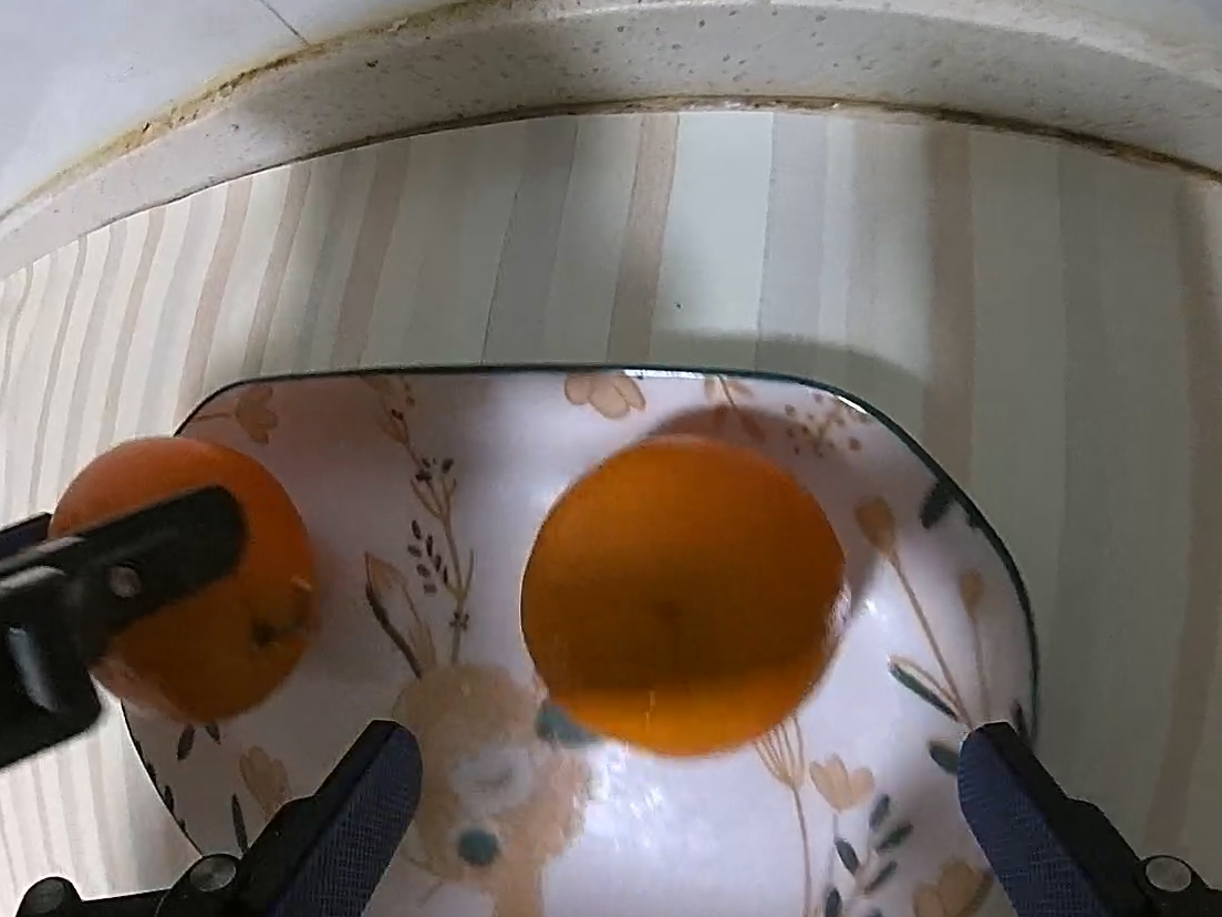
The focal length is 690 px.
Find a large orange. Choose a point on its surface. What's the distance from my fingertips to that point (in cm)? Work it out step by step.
Where the fingertips would meet: pixel (694, 727), depth ≈ 12.9 cm
Large orange: pixel (682, 586), depth ≈ 11.4 cm
Ahead = object depth - fingertip depth = 11.4 - 12.9 = -1.5 cm
Right of the fingertips ≈ -0.2 cm
Down from the fingertips ≈ -2.8 cm
Straight-line distance = √(ahead² + right² + down²) = √((-1.5)² + (-0.2)² + (-2.8)²) = 3.2 cm
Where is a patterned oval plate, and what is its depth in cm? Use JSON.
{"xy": [749, 886], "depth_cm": 15.5}
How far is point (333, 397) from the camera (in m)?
0.163
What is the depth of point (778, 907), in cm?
15.1
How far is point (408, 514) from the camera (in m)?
0.175
